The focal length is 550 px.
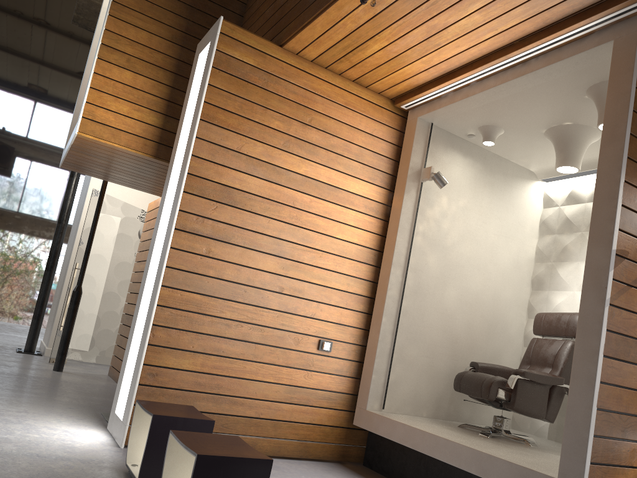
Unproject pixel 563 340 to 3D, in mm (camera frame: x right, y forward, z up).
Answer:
(1934, 4342, -584)

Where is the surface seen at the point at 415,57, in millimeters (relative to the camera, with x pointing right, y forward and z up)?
(704, 4012, 1521)

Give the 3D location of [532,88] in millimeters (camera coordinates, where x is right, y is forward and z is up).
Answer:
(1492, 3847, 1241)

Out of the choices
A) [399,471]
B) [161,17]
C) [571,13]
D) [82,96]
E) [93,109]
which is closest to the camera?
[571,13]

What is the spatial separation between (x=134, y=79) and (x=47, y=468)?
10.9 ft

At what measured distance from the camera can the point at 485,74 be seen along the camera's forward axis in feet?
12.9

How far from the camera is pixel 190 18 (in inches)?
201

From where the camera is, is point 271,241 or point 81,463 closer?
point 81,463

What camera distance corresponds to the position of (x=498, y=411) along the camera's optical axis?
16.6 feet

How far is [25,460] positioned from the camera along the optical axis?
296cm

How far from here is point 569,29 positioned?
3269 millimetres

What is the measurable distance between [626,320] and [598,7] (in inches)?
69.0

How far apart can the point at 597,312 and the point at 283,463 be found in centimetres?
240

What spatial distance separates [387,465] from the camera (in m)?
4.25

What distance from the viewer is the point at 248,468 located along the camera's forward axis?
2301 millimetres

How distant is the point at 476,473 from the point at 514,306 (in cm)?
227

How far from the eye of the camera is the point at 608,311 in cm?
284

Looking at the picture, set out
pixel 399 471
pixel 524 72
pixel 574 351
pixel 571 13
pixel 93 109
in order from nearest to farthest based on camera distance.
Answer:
pixel 574 351 → pixel 571 13 → pixel 524 72 → pixel 399 471 → pixel 93 109

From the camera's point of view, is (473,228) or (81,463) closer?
(81,463)

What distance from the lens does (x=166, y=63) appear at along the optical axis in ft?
16.3

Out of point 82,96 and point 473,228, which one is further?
point 82,96

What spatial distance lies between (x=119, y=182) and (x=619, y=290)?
16.7 ft

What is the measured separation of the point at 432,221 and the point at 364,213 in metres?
0.60
